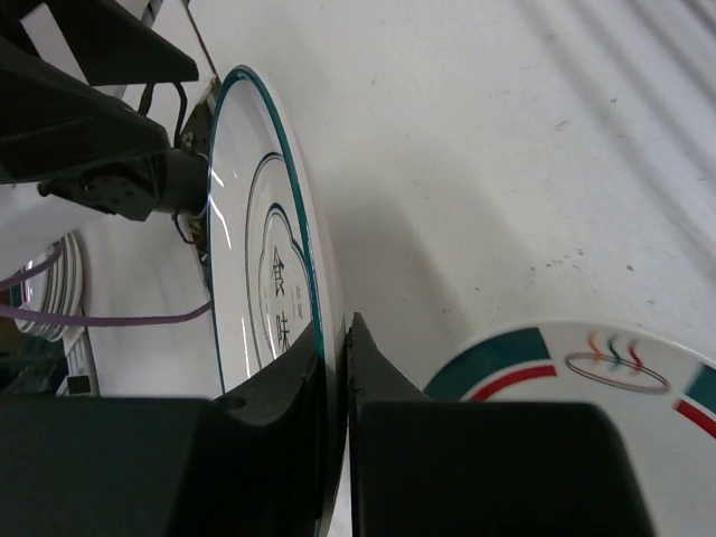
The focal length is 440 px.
From where the picture was taken, the surface at column 651, row 62 is about 19.7 cm away.
From the lens, the surface at column 245, row 131 is about 19.2 cm away.
The depth of the surface at column 26, row 134 minus the depth of the surface at column 389, row 397 comes out to 13.7 cm.
